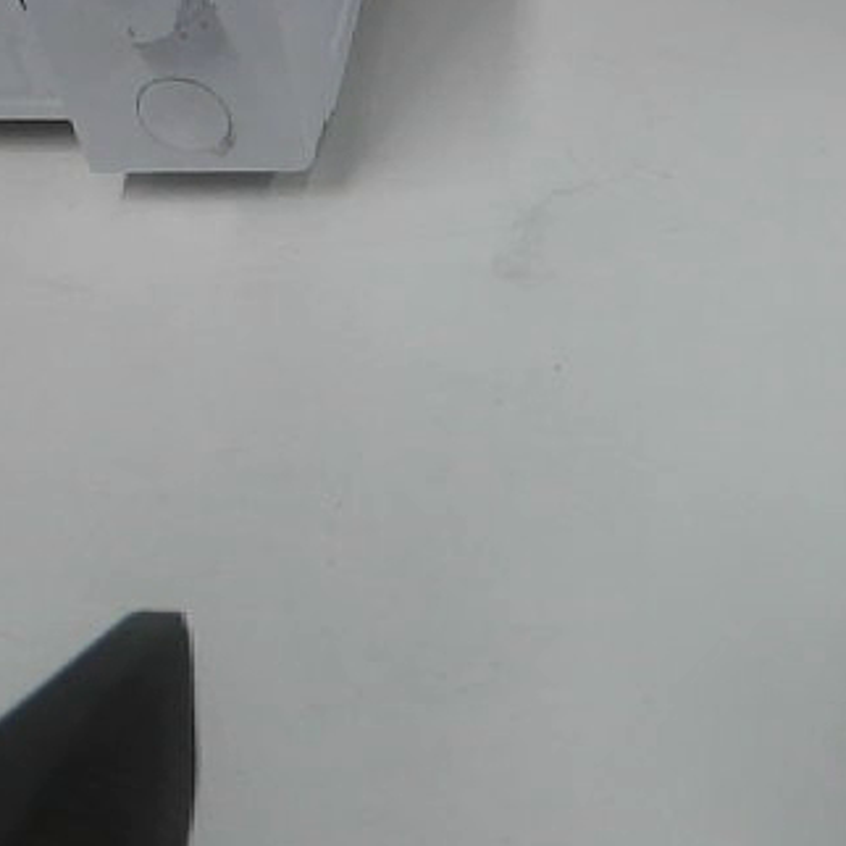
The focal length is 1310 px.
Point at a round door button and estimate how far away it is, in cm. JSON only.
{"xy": [182, 114], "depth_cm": 51.2}
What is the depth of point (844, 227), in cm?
51.8
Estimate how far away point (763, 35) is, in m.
0.606
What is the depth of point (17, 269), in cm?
52.5
